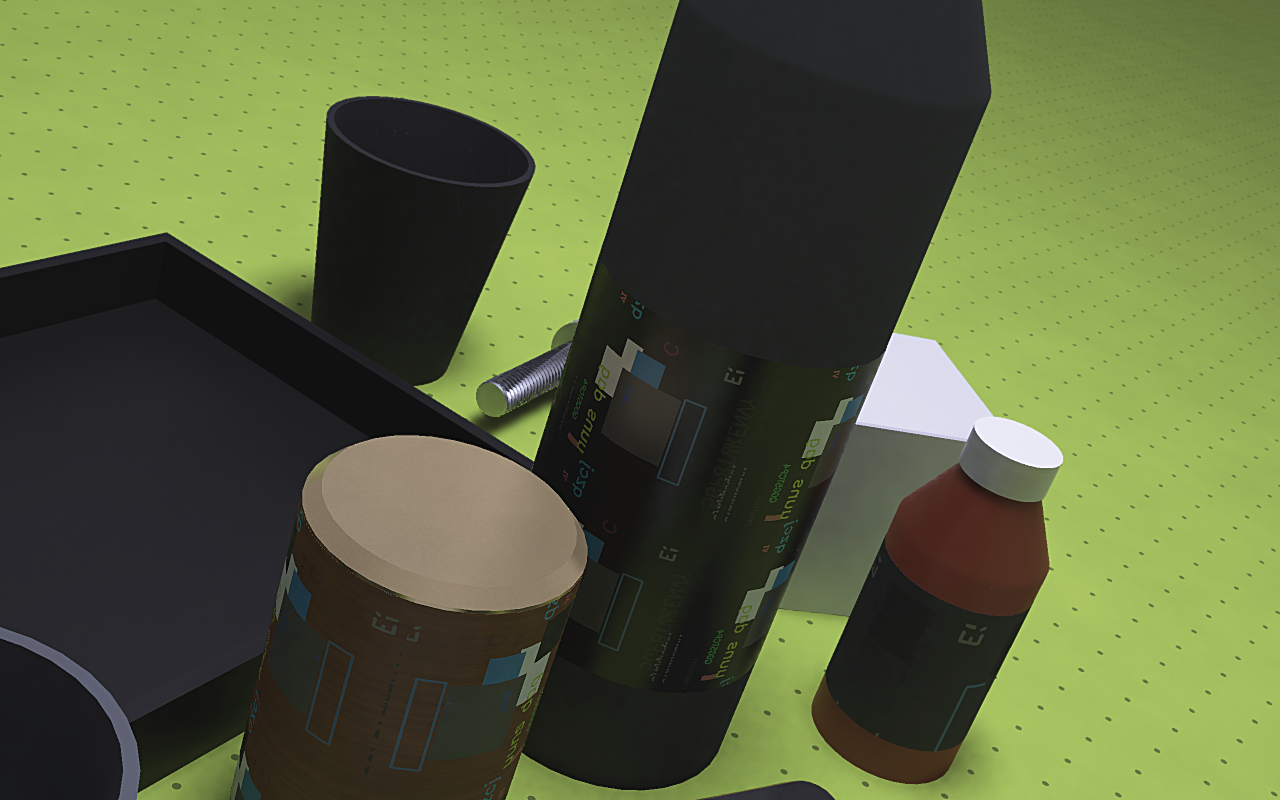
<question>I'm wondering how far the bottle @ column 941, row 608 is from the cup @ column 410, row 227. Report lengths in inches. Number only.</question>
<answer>10.2</answer>
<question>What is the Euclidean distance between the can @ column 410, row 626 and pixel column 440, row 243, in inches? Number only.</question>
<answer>11.3</answer>
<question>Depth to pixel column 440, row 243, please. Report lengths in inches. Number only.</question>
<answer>25.1</answer>
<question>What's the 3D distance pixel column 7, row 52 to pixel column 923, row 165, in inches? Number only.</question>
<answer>24.8</answer>
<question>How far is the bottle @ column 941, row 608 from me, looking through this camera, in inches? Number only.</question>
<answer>20.2</answer>
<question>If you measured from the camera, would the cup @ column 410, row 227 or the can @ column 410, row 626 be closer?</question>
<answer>can</answer>
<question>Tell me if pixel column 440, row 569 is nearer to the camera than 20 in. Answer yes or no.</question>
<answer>Yes.</answer>
